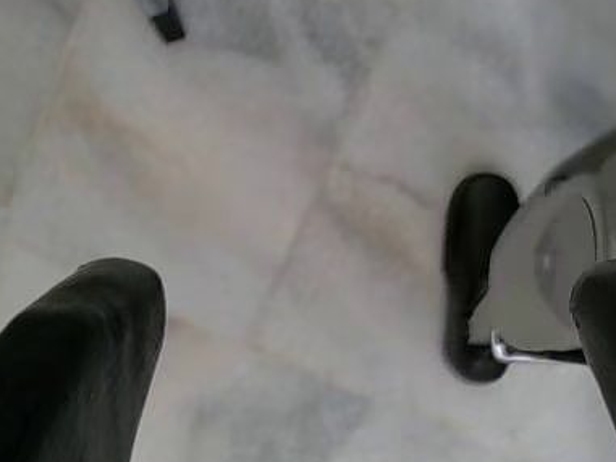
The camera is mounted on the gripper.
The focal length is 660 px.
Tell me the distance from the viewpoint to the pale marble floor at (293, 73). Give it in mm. 563 millimeters.
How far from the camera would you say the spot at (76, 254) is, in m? Somewhere near 0.604 meters.
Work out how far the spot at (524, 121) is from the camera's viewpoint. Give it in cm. Estimated at 55.7 centimeters.
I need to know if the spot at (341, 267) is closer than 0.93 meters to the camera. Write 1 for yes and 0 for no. 1
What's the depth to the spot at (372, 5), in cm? 55.2 centimeters from the camera.
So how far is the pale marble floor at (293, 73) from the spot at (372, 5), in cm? ~8.7 centimeters
